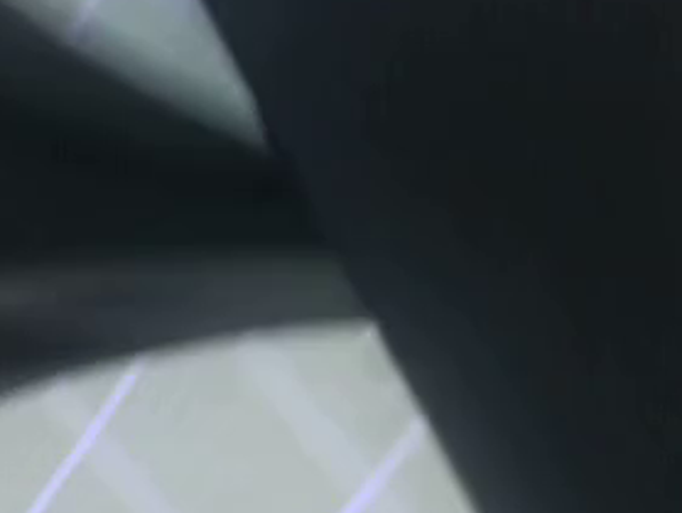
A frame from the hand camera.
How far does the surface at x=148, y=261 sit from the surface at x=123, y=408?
Straight-line distance, the surface at x=123, y=408 to the surface at x=148, y=261: 0.087 m.
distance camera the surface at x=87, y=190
The depth of the surface at x=87, y=190 is 0.192 m.
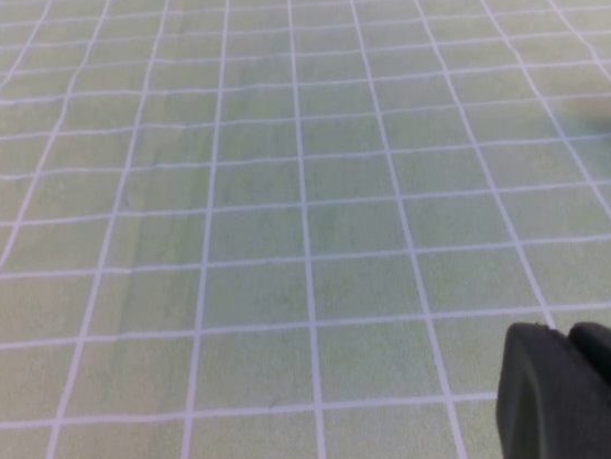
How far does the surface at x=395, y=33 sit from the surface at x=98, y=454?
Straight-line distance, the surface at x=98, y=454 to the surface at x=395, y=33: 0.341 m.
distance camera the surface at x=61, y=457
The depth of the surface at x=61, y=457 is 0.234 m.
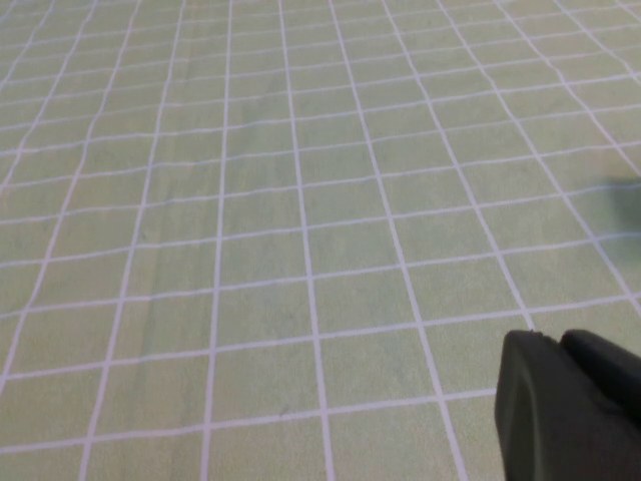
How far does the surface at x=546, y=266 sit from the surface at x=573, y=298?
Straight-line distance, the surface at x=573, y=298 to the surface at x=546, y=266: 0.022 m.
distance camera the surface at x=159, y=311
The depth of the surface at x=159, y=311 is 0.297 m.
